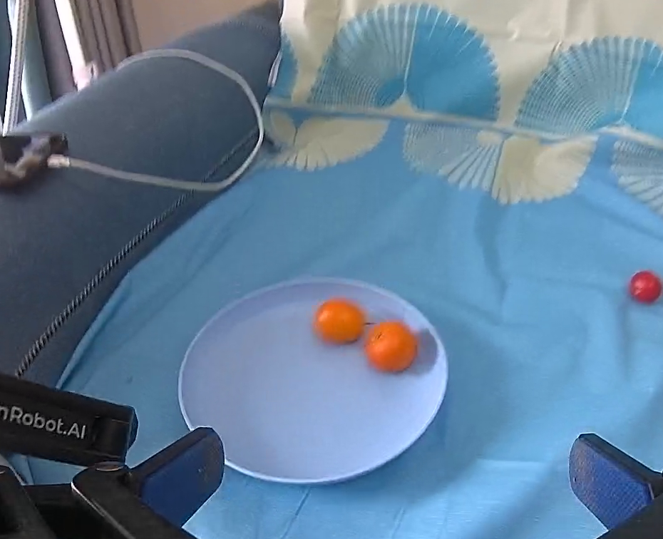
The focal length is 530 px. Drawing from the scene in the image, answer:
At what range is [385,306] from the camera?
43.8cm

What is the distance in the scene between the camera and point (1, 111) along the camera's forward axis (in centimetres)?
93.1

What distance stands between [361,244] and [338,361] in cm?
15.8

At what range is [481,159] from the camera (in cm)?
63.1

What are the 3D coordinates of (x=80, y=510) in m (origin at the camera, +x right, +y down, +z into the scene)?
(-0.045, 0.040, 0.079)

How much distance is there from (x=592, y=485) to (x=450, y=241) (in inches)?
17.01

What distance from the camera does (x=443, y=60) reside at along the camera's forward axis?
26.75 inches

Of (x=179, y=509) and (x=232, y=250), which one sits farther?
(x=232, y=250)

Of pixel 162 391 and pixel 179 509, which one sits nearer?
pixel 179 509

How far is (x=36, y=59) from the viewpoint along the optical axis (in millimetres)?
831

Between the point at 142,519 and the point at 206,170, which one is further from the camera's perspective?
the point at 206,170

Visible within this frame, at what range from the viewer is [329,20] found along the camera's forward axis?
2.284 ft

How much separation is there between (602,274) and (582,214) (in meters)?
0.101

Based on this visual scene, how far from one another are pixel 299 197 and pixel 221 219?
9.7 cm

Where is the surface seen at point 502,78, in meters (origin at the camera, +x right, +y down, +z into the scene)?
(0.221, -0.258, 0.657)

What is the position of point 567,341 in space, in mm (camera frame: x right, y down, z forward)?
(194, 58, 410)

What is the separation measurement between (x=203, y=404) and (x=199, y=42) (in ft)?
1.732

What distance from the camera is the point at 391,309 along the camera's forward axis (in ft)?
1.421

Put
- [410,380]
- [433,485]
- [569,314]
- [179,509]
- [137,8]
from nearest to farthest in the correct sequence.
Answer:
[179,509] → [433,485] → [410,380] → [569,314] → [137,8]

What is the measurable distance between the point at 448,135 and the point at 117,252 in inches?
17.48

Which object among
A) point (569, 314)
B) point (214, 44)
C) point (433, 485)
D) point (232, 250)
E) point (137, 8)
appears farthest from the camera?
point (137, 8)

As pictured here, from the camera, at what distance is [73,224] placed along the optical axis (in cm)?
44.5

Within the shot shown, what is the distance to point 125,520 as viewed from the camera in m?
0.072
